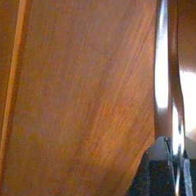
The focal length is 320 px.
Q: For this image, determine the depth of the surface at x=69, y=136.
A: ~37.1cm
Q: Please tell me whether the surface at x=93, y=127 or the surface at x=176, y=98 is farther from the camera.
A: The surface at x=93, y=127
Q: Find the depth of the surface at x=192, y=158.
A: ~8.6cm
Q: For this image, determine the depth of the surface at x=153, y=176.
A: ~8.4cm
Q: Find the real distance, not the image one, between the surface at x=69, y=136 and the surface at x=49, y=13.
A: ~14.9cm
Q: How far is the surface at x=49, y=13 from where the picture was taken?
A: ~27.2cm
